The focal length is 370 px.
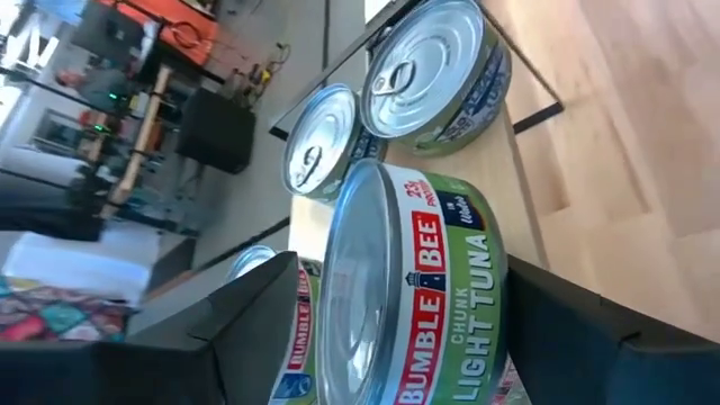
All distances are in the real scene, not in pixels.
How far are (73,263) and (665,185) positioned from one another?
495.6 centimetres

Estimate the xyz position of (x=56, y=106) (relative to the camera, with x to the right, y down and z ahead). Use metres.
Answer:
(-2.813, -0.916, 3.315)

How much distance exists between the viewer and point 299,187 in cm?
26.1

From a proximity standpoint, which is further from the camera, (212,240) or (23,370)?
(212,240)

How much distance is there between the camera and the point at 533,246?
0.511 feet

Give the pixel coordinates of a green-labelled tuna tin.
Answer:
[433,280]

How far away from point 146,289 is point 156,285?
276 mm

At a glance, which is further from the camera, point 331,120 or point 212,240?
point 212,240

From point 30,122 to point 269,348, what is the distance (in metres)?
4.342

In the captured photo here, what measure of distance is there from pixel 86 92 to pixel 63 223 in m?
1.280

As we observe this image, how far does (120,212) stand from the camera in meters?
3.293

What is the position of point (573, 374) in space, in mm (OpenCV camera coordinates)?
(41, 32, 70)

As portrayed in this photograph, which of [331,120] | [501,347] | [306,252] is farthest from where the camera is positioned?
[306,252]

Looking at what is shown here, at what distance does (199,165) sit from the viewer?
383.7 centimetres

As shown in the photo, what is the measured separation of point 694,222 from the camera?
0.231m

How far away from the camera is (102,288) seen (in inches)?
156.73

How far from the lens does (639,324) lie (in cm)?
6.3

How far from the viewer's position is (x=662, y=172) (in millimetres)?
252
